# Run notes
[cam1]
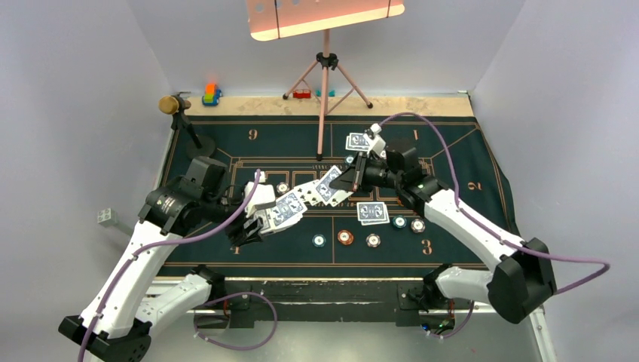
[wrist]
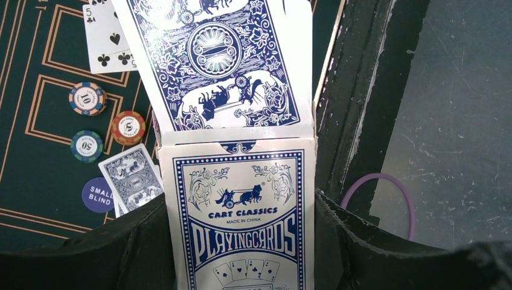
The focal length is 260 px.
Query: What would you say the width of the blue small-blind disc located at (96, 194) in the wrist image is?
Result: 40 millimetres
